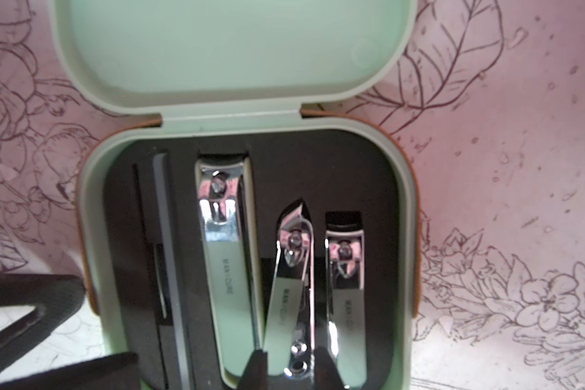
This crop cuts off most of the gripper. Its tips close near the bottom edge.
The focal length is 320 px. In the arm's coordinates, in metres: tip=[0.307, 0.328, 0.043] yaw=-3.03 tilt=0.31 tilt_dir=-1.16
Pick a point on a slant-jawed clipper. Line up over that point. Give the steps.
Slant-jawed clipper: at (292, 284)
Going straight down, the gripper lands at: (295, 333)
Gap right in the picture ≈ -0.001 m
Gap up in the picture ≈ 0.017 m
Picture right, in the arm's axes = (cos(yaw), sin(yaw)) = (cos(-3.03), sin(-3.03)) = (-0.994, -0.111)
Picture up, in the arm's axes = (-sin(yaw), cos(yaw)) = (0.111, -0.994)
Move = gap right × picture right + gap up × picture up = -0.001 × (-0.994, -0.111) + 0.017 × (0.111, -0.994) = (0.003, -0.017) m
Goal = tip + move = (0.307, 0.328) + (0.003, -0.017) = (0.310, 0.311) m
Length of the move = √(0.003² + (-0.017)²) = 0.017 m
Lined up before the move (within 0.02 m)? 0.017 < 0.02, so yes
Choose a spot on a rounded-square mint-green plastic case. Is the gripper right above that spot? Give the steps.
Rounded-square mint-green plastic case: at (407, 253)
Going straight down, the gripper lands at: (295, 333)
Gap right in the picture ≈ 0.036 m
Gap up in the picture ≈ 0.030 m
Picture right, in the arm's axes = (cos(yaw), sin(yaw)) = (cos(-3.03), sin(-3.03)) = (-0.994, -0.111)
Picture up, in the arm's axes = (-sin(yaw), cos(yaw)) = (0.111, -0.994)
Move = gap right × picture right + gap up × picture up = 0.036 × (-0.994, -0.111) + 0.030 × (0.111, -0.994) = (-0.032, -0.034) m
Goal = tip + move = (0.307, 0.328) + (-0.032, -0.034) = (0.275, 0.294) m
Length of the move = √((-0.032)² + (-0.034)²) = 0.047 m
Lined up (within 0.02 m)? 0.047 ≥ 0.02, so no
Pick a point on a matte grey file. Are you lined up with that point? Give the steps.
Matte grey file: at (170, 284)
Going straight down, the gripper lands at: (295, 333)
Gap right in the picture ≈ -0.045 m
Gap up in the picture ≈ 0.015 m
Picture right, in the arm's axes = (cos(yaw), sin(yaw)) = (cos(-3.03), sin(-3.03)) = (-0.994, -0.111)
Picture up, in the arm's axes = (-sin(yaw), cos(yaw)) = (0.111, -0.994)
Move = gap right × picture right + gap up × picture up = -0.045 × (-0.994, -0.111) + 0.015 × (0.111, -0.994) = (0.046, -0.010) m
Goal = tip + move = (0.307, 0.328) + (0.046, -0.010) = (0.353, 0.318) m
Length of the move = √(0.046² + (-0.010)²) = 0.047 m
Lined up (within 0.02 m)? 0.047 ≥ 0.02, so no
